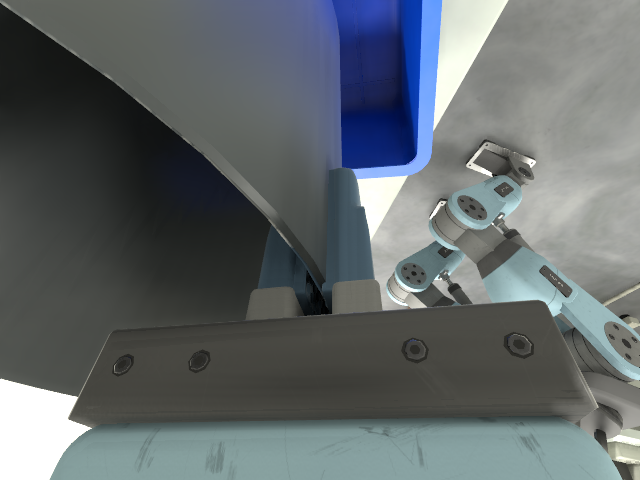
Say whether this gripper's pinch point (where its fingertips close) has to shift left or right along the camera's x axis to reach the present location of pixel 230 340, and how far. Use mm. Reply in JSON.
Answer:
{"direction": "left", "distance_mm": 22}

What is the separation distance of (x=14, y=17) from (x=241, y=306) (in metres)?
0.243

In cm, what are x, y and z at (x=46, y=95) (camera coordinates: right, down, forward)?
(-21.0, -11.1, 25.0)

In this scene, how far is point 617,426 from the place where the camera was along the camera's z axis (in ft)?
2.303

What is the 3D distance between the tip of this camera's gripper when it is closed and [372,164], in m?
0.244

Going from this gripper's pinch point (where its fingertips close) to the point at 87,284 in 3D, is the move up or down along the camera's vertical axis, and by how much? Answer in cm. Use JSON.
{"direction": "down", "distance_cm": 4.7}

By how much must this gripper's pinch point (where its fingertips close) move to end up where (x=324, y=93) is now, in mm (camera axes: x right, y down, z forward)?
(-2, -51, 10)

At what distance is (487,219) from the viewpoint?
34.97 inches

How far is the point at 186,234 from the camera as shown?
0.304 m

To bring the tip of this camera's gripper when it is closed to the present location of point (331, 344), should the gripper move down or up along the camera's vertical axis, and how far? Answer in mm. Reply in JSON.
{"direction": "down", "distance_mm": 33}

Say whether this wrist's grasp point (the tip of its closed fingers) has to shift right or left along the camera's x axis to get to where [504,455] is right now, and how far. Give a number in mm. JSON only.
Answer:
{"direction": "right", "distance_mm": 23}

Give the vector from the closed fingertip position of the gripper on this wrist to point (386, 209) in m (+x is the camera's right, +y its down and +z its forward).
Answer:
(0.110, -0.039, 0.423)

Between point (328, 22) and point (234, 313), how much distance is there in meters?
0.214

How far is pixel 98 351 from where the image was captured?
234mm

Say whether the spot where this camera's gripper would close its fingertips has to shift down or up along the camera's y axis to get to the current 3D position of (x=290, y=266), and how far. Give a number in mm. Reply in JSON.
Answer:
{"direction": "down", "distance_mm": 20}

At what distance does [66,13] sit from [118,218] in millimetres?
277

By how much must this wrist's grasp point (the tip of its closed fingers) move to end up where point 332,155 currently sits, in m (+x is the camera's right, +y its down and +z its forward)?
(0.001, -0.021, -0.002)

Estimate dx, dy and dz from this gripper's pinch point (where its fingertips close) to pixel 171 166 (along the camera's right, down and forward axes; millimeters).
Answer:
(-158, -64, 207)

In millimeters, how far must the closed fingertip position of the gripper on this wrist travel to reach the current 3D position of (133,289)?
211

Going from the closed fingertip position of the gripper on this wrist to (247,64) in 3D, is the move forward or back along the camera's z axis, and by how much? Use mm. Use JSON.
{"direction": "back", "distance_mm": 49}
